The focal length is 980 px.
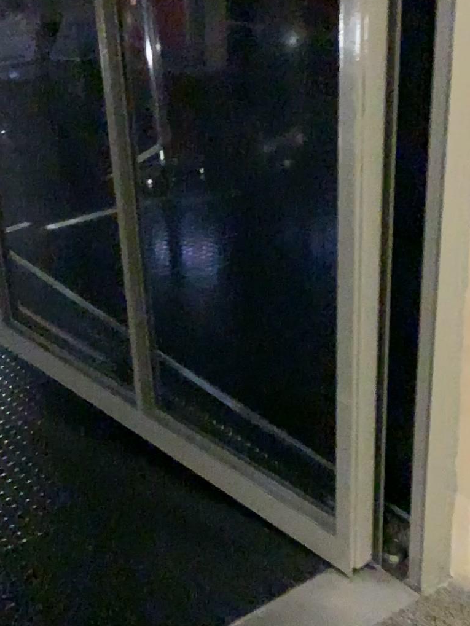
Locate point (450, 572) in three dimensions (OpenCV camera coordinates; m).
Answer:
(0.41, 0.50, 1.85)

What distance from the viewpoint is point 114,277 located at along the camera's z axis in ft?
7.94

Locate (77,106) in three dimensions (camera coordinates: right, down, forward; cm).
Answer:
(-37, -49, 235)

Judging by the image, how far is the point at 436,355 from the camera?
165 centimetres

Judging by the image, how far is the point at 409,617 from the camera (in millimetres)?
1782

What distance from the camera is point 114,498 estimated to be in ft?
7.20

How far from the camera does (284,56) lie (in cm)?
176

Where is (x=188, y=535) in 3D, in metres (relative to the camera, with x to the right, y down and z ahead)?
(-0.10, 0.47, 2.05)

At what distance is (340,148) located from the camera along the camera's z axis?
1.61 metres

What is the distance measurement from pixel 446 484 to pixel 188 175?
2.53 feet

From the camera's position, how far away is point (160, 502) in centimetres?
217

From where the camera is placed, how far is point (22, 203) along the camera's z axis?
293 cm

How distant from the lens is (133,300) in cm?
224
